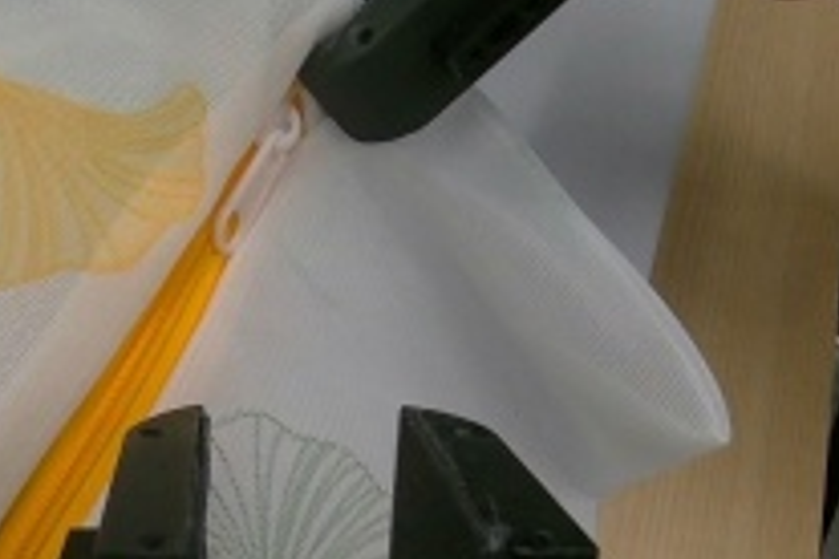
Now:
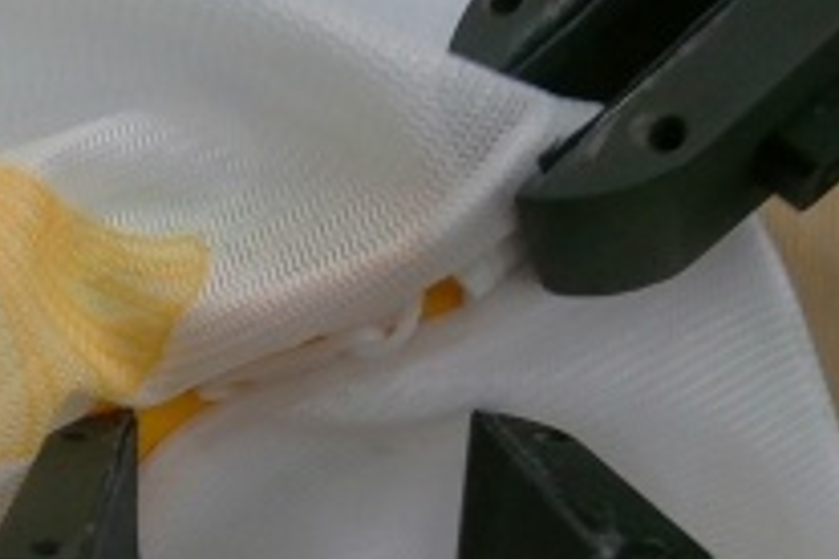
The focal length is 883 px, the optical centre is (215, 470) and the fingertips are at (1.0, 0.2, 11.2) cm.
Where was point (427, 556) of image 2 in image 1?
[388, 381]
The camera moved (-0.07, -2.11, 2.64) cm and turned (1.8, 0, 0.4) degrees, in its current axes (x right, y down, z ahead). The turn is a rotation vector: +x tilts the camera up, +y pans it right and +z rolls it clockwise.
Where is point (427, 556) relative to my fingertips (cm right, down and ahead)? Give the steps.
In image 1: (388, 381)
Lens distortion: small
Corrected for the turn = (388, 381) rotated by (-1.8, 0, -0.4) degrees = (387, 408)
Parallax in y = 408 - 556 = -148 px
Pixels from centre = 408 - 470 = -62 px
Depth = (focal length · move down - pixels from centre · move ahead) / parallax = (883 · (-2.11) - (-62) · 2.64) / (-148) = (-1863.13 - (-163.68)) / (-148) = -1699.45 / (-148) = 11.5 cm
Right of the camera = (x - centre x) · depth / focal length = (427 - 215) · 11.5 / 883 = 2.8 cm
Down from the camera = (y - centre y) · depth / focal length = (556 - 470) · 11.5 / 883 = 1.1 cm
From the fingertips = (right, down, depth) - fingertips = (2.8, 1.1, 11.5) - (1.0, 0.2, 11.2) = (1.8, 0.9, 0.3) cm
Between the fingers? yes
